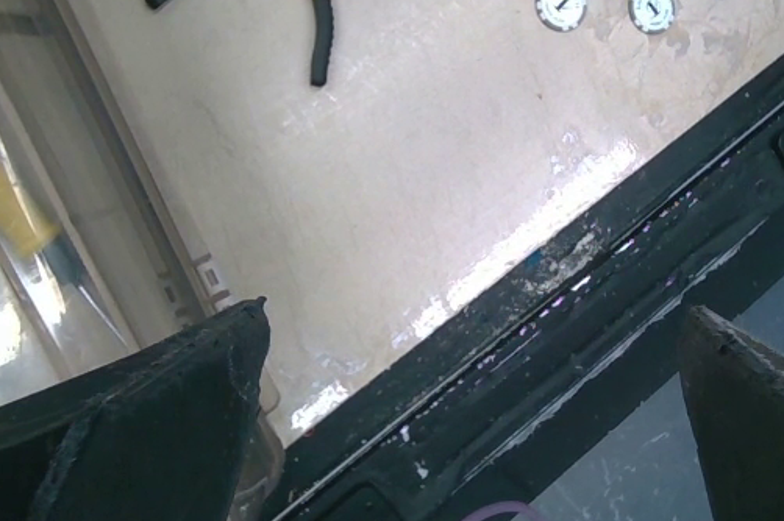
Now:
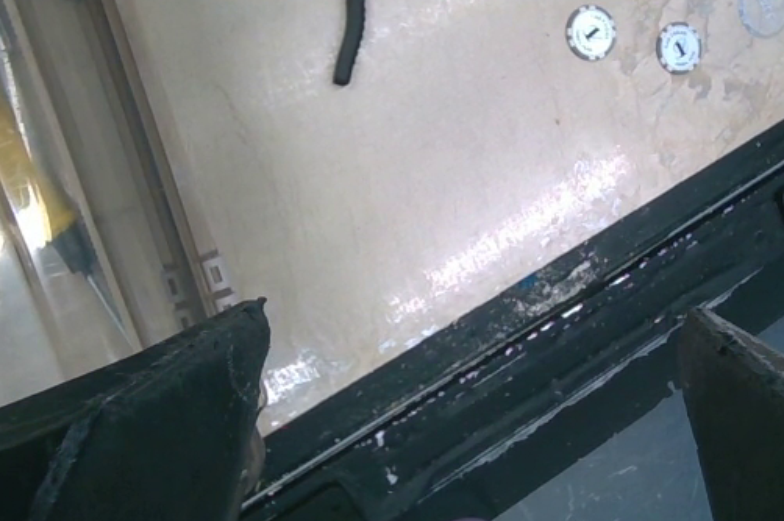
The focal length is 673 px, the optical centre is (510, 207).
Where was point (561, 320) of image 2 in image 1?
[571, 294]
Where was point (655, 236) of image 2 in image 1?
[655, 199]
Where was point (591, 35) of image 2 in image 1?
[560, 6]
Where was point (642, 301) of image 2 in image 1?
[651, 265]
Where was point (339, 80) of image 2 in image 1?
[316, 82]
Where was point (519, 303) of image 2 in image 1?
[527, 282]
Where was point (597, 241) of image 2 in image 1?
[597, 211]
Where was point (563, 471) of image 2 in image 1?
[594, 446]
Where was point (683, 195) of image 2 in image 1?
[677, 154]
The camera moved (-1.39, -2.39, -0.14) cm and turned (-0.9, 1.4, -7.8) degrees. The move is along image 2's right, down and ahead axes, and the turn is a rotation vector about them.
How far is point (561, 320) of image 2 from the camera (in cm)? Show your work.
In image 1: (571, 294)
Lens distortion: small
Corrected for the turn = (571, 294) rotated by (0.9, -1.4, 7.8) degrees = (543, 289)
Disparity in y = 289 - 320 = -31 px
Pixels from centre = 289 - 207 = 82 px
Depth = (focal length * move down - pixels from centre * move ahead) / disparity = (673 * (-2.39) - 82 * (-0.14)) / (-31) = (-1608.47 - (-11.48)) / (-31) = -1596.99 / (-31) = 51.5 cm
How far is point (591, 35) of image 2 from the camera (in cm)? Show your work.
In image 1: (560, 6)
Lens distortion: small
Corrected for the turn = (560, 6) rotated by (0.9, -1.4, 7.8) degrees = (571, 2)
Disparity in y = 2 - 35 = -33 px
Pixels from centre = 2 - 207 = -205 px
Depth = (focal length * move down - pixels from centre * move ahead) / disparity = (673 * (-2.39) - (-205) * (-0.14)) / (-33) = (-1608.47 - 28.7) / (-33) = -1637.17 / (-33) = 49.6 cm
